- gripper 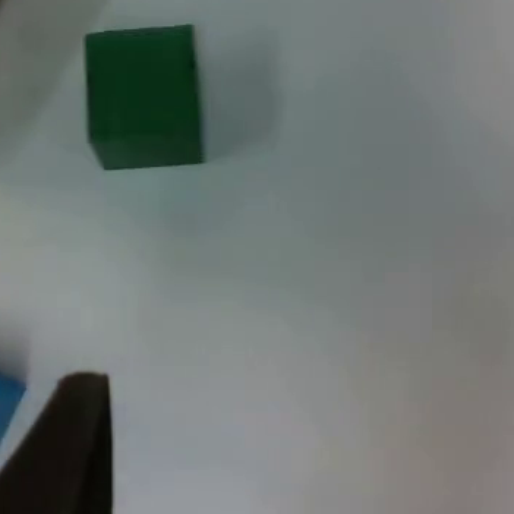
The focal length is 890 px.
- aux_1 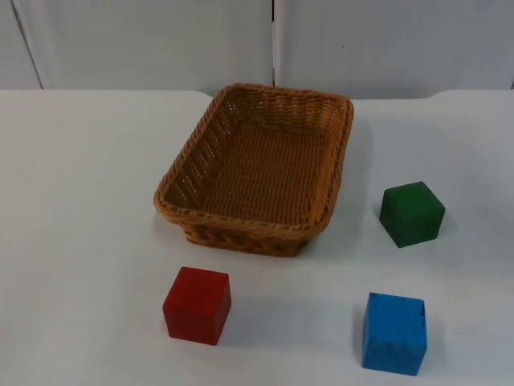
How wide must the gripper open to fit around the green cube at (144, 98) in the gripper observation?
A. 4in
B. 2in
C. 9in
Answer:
B. 2in
